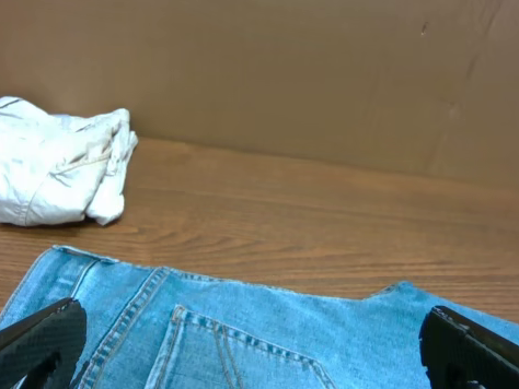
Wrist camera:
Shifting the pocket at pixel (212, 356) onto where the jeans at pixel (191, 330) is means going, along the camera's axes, 1.9 cm left, 1.2 cm up and 1.8 cm forward.
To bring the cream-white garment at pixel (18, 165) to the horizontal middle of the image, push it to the right.
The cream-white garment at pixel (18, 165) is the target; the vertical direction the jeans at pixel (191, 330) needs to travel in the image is up.
